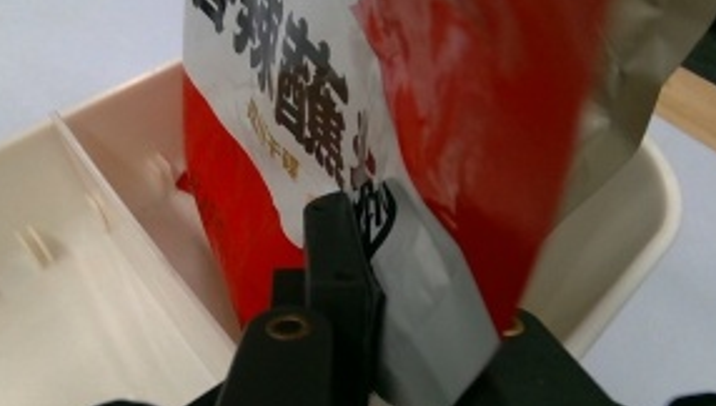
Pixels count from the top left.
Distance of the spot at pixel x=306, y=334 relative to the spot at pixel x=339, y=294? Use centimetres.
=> roughly 0.8 centimeters
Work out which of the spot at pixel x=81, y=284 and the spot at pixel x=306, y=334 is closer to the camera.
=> The spot at pixel x=306, y=334 is closest.
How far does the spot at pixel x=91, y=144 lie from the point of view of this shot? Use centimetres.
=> About 17.0 centimeters from the camera.
